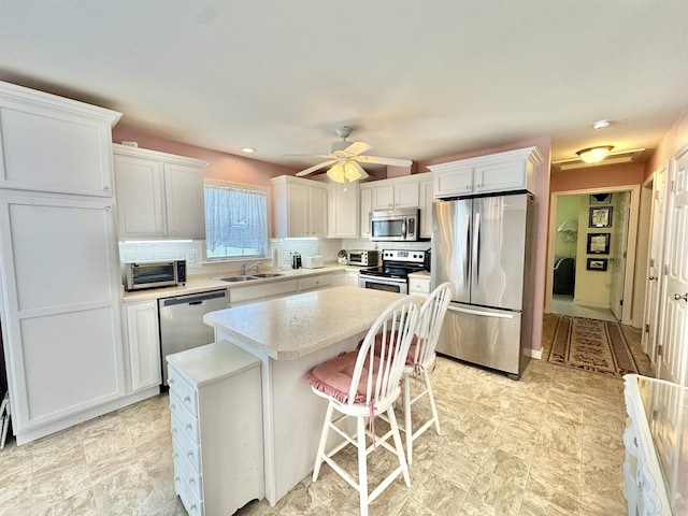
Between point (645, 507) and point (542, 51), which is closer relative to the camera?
point (645, 507)

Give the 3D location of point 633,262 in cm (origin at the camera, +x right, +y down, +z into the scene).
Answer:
(430, 7, 435)

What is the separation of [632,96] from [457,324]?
2367mm

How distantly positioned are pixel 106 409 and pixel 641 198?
6817 millimetres

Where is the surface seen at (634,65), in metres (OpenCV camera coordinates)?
(1.77, -1.17, 1.78)

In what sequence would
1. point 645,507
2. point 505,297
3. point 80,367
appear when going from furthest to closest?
point 505,297 → point 80,367 → point 645,507

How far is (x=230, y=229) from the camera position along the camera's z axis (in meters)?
3.85

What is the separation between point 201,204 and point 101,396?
1893 millimetres

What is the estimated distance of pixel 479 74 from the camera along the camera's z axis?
1.90 m

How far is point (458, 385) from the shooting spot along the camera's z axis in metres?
2.79

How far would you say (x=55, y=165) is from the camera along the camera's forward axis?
2.01m

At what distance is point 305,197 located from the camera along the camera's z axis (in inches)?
170

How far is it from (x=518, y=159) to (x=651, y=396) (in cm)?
220

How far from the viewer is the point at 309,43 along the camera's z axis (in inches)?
63.1

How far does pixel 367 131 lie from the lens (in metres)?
2.95

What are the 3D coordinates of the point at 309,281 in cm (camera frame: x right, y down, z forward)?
(-48, 32, 401)

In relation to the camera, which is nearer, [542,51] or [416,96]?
[542,51]

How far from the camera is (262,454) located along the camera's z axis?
1.54 meters

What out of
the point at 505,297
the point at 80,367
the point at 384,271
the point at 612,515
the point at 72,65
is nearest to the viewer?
the point at 612,515

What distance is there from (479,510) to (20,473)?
2.67 meters

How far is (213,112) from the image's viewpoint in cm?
248

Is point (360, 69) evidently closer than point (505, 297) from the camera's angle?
Yes

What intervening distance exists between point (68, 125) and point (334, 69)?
6.23 ft
